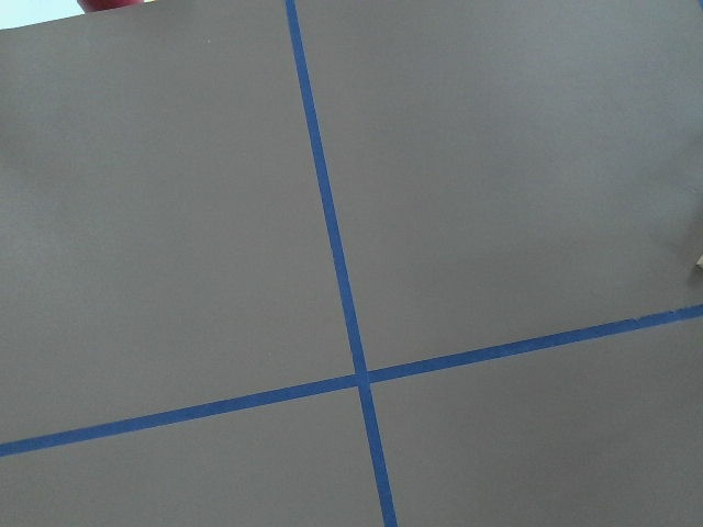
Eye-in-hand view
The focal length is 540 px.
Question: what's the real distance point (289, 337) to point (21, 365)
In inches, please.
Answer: 8.6

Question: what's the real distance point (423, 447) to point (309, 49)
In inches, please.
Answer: 14.3

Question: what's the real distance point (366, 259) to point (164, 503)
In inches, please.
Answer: 9.6

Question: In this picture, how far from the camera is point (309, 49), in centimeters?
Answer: 49.5

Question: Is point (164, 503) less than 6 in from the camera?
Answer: no

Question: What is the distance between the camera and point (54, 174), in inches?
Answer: 18.5

